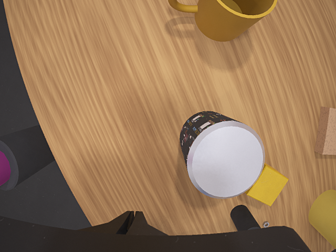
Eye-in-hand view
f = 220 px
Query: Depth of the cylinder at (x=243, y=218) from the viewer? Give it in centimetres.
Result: 27.3 centimetres.
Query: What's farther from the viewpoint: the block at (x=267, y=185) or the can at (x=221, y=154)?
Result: The block sits farther back.
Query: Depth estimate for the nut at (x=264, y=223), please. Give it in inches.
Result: The camera is 12.3 inches from the nut at (x=264, y=223).
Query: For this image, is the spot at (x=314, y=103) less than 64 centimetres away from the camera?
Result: Yes
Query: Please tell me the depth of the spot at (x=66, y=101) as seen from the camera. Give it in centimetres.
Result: Roughly 28.3 centimetres from the viewpoint.
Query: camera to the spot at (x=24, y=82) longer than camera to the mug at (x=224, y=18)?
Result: Yes
